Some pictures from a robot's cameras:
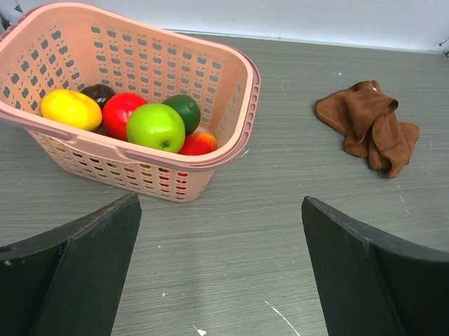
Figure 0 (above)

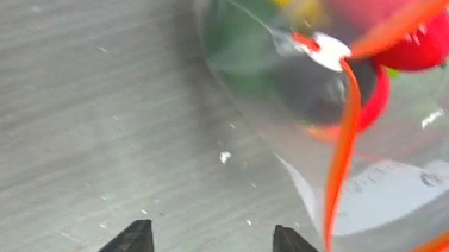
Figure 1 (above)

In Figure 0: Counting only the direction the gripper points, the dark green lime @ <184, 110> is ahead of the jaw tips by 24.7 cm.
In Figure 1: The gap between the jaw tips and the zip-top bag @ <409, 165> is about 38.5 cm.
